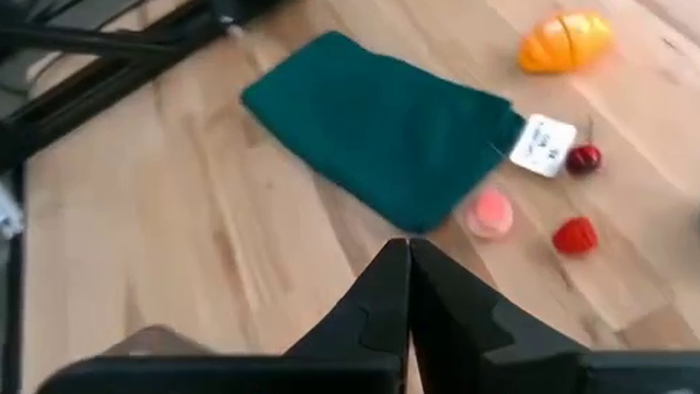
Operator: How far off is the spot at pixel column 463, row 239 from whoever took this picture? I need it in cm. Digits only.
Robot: 33.9
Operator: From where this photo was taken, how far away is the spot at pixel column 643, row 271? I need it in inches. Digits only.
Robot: 11.3
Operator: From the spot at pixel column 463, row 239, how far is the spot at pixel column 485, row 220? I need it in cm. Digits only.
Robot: 2.8
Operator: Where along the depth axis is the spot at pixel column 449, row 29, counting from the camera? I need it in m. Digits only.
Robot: 0.433
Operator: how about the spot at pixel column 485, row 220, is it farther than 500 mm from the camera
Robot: no
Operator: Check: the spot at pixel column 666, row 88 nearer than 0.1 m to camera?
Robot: no
